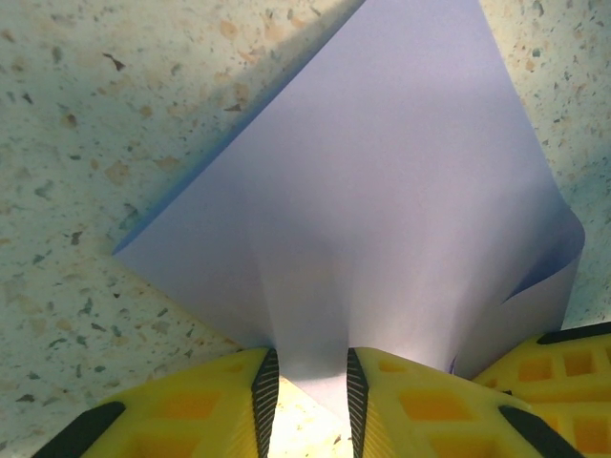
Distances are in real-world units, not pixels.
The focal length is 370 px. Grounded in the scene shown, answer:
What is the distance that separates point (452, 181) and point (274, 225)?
0.165ft

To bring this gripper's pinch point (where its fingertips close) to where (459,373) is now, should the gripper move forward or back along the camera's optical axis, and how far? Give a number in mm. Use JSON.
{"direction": "forward", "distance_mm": 28}

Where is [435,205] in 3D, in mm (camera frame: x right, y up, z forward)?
(35, 6, 99)

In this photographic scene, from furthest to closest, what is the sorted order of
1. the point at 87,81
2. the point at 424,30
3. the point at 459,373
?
the point at 459,373
the point at 424,30
the point at 87,81

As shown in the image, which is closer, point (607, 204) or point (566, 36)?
point (566, 36)

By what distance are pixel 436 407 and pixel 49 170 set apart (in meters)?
0.081

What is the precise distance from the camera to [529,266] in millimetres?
121

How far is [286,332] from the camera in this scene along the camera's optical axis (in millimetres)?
92

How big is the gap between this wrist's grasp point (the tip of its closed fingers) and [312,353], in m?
0.004

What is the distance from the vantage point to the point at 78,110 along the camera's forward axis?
0.063 m

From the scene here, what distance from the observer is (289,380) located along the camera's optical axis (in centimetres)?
9.6

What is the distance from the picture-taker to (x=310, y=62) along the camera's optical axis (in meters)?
0.076

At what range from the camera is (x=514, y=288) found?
12.1 cm

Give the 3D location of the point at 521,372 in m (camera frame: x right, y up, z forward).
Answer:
(0.067, -0.045, 0.115)

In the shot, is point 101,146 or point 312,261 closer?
point 101,146

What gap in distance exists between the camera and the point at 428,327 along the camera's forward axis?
4.34 inches

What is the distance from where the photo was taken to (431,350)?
4.48 inches

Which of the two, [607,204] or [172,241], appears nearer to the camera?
[172,241]

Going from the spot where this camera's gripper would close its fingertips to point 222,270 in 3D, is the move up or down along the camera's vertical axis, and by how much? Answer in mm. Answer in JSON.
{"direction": "up", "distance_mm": 25}

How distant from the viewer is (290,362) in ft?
0.311

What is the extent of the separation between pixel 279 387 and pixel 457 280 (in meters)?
0.060

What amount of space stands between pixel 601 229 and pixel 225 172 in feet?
0.446

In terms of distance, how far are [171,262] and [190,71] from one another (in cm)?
3.8

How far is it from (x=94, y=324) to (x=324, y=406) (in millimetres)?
64

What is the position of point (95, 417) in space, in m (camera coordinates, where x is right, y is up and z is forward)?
(-0.034, -0.031, 0.059)

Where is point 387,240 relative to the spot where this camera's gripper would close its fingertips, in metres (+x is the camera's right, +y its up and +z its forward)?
(0.020, 0.031, 0.002)

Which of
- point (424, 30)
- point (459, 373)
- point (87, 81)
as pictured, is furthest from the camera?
point (459, 373)
